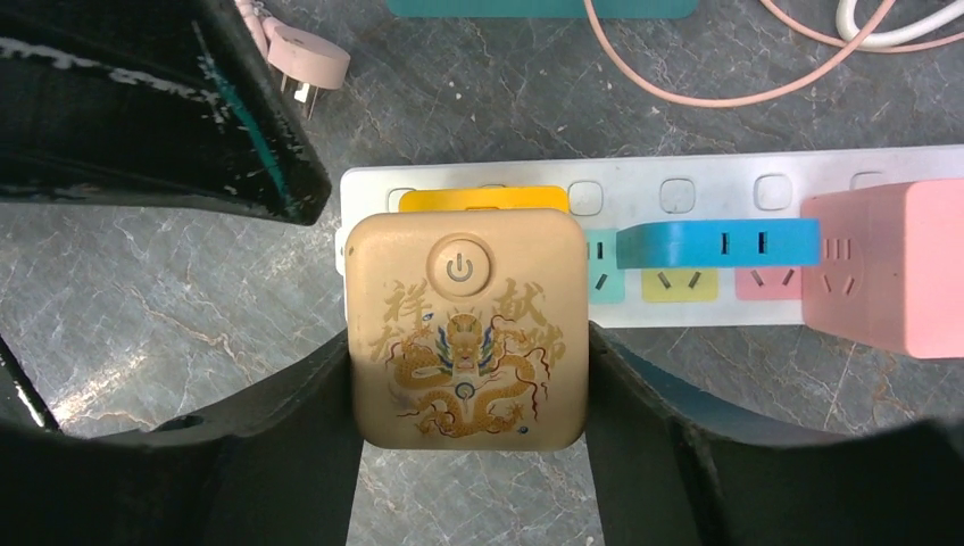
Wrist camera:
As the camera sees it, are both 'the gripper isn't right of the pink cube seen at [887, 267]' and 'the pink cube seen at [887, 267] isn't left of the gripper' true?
Yes
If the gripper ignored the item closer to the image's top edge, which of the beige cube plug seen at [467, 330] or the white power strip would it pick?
The beige cube plug
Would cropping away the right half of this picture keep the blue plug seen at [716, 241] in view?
No
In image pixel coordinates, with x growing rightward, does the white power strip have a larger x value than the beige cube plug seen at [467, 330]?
Yes
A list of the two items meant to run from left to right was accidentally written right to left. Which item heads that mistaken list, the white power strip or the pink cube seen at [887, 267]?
The pink cube
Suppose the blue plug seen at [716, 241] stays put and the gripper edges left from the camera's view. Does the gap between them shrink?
No
